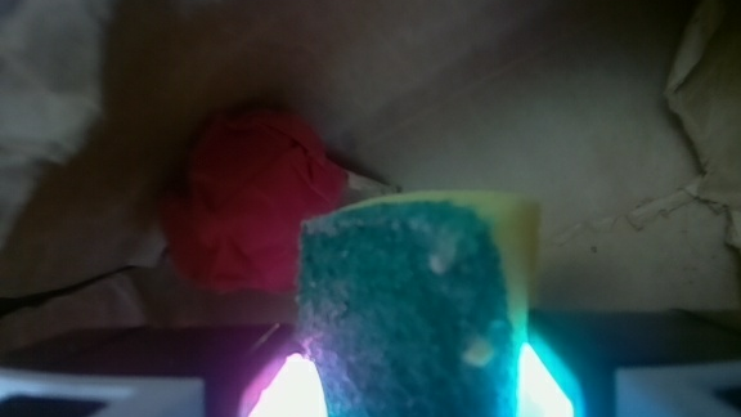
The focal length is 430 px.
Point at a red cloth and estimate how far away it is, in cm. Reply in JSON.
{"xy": [261, 176], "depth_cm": 11.8}
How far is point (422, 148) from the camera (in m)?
0.16
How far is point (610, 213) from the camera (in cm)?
14.0
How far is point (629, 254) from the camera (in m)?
0.14
